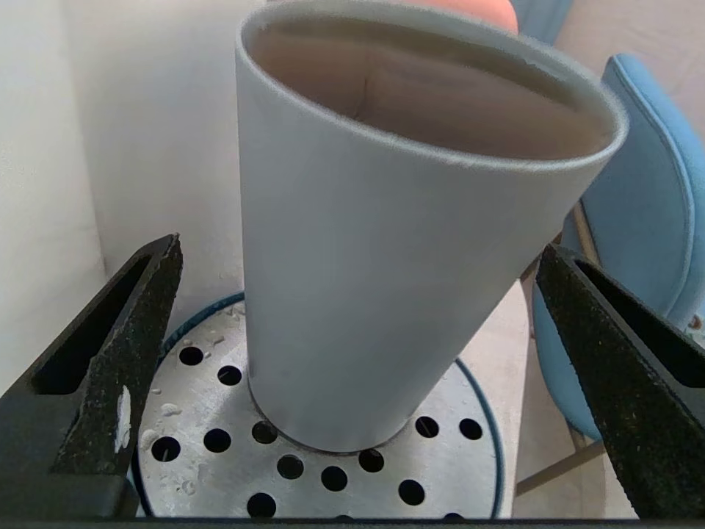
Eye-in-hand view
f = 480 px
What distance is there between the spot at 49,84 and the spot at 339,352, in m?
~0.075 m

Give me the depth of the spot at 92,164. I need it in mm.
Maybe 97 mm.

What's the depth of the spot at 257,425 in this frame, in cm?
Looks like 15.1 cm.

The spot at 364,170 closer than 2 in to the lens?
No

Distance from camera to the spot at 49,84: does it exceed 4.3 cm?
Yes

